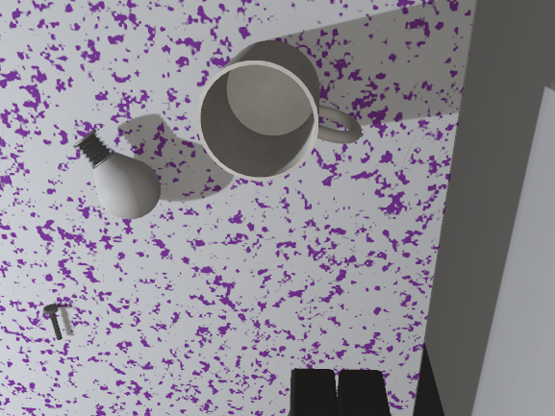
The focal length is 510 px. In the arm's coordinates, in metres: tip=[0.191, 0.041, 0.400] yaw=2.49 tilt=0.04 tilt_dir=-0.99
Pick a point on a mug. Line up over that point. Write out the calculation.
Mug: pixel (266, 112)
Going straight down, the gripper lands at: (326, 78)
Offset right in the image ≈ -0.054 m
Offset up in the image ≈ -0.032 m
Image right, in the arm's axes = (cos(yaw), sin(yaw)) = (cos(2.49), sin(2.49)) = (-0.795, 0.606)
Image up, in the arm's axes = (-sin(yaw), cos(yaw)) = (-0.606, -0.795)
Move = offset right × image right + offset up × image up = -0.054 × (-0.795, 0.606) + (-0.032) × (-0.606, -0.795) = (0.062, -0.007) m
Goal = tip + move = (0.191, 0.041) + (0.062, -0.007) = (0.253, 0.034) m
Length of the move = √(0.062² + (-0.007)²) = 0.062 m
Lined up before moving (within 0.02 m)? 0.062 ≥ 0.02, so no
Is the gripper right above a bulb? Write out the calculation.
Bulb: pixel (120, 180)
Going straight down, the gripper lands at: (326, 78)
Offset right in the image ≈ -0.177 m
Offset up in the image ≈ -0.086 m
Image right, in the arm's axes = (cos(yaw), sin(yaw)) = (cos(2.49), sin(2.49)) = (-0.795, 0.606)
Image up, in the arm's axes = (-sin(yaw), cos(yaw)) = (-0.606, -0.795)
Move = offset right × image right + offset up × image up = -0.177 × (-0.795, 0.606) + (-0.086) × (-0.606, -0.795) = (0.193, -0.039) m
Goal = tip + move = (0.191, 0.041) + (0.193, -0.039) = (0.384, 0.002) m
Length of the move = √(0.193² + (-0.039)²) = 0.197 m
Lined up (within 0.02 m)? 0.197 ≥ 0.02, so no
